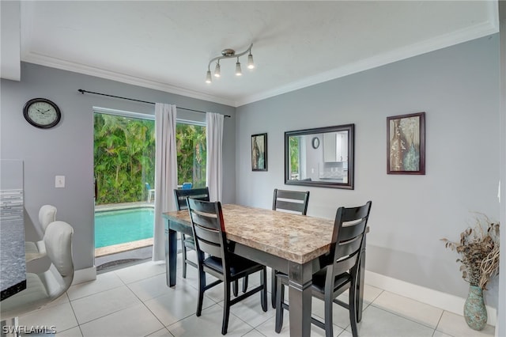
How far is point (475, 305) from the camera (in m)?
1.93
